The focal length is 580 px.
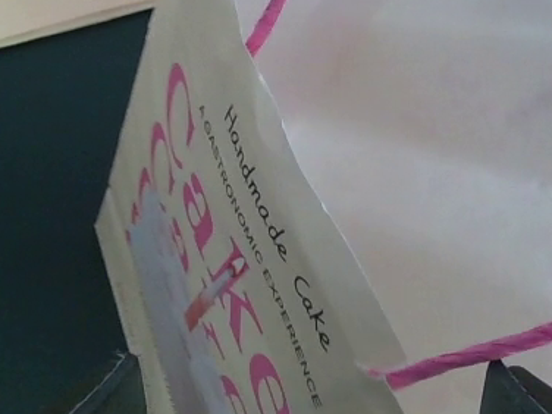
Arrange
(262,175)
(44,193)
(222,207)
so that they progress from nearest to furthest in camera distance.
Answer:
1. (262,175)
2. (222,207)
3. (44,193)

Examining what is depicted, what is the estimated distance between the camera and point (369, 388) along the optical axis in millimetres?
114

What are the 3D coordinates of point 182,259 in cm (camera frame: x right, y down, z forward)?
(-3.3, 1.8, 20.8)

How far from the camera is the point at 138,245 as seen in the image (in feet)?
0.89

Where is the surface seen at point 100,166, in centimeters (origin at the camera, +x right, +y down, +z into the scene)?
(-11.6, -2.7, 39.0)

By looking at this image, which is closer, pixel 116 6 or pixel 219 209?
pixel 219 209

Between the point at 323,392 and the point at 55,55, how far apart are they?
35.9 centimetres

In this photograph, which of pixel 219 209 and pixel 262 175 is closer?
pixel 262 175

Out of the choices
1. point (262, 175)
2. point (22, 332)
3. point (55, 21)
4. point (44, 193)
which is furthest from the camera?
point (55, 21)

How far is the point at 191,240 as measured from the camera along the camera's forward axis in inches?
7.69

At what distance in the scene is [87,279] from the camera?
35.6 centimetres

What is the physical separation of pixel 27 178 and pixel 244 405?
251mm

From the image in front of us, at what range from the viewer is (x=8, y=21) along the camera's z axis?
40.3cm

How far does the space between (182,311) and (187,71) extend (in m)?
0.10

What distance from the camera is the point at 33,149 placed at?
378 mm

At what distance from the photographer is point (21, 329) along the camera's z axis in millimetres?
331

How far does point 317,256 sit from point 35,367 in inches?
10.21

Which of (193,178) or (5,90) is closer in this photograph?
(193,178)

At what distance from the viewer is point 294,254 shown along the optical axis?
0.429ft

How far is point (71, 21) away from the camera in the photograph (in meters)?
0.42

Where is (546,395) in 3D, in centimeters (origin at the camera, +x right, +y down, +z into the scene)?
(3.7, 2.6, 7.6)

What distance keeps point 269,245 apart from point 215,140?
37mm

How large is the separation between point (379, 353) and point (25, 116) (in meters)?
0.34
